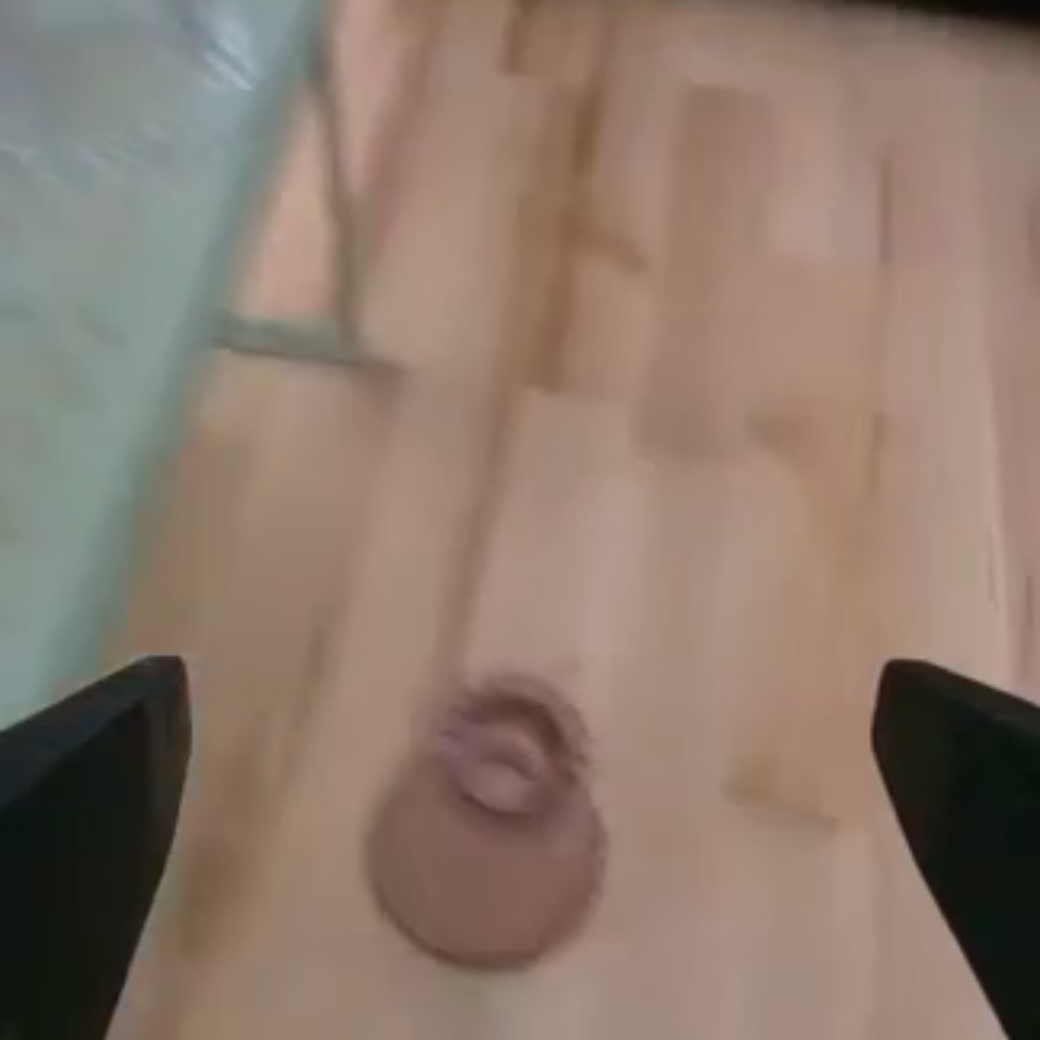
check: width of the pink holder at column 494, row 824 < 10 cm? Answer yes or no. Yes
